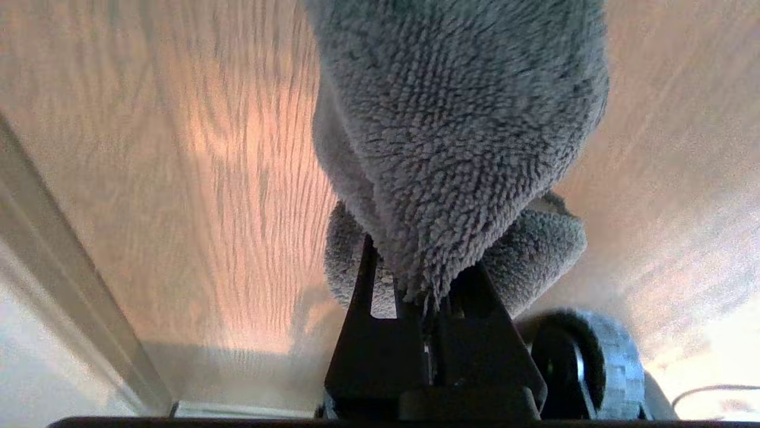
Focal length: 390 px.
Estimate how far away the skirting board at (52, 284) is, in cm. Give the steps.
Real size: about 8.4 cm
Endpoints: (24, 301), (91, 261)
Size in pixels = sqrt((91 - 24)^2 + (301 - 261)^2) = 78 px
Depth = focal length * real size / size in pixels = 390 * 8.4 / 78 = 42.0 cm
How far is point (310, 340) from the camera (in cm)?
61.5
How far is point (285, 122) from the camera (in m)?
0.305
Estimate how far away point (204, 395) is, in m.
0.818
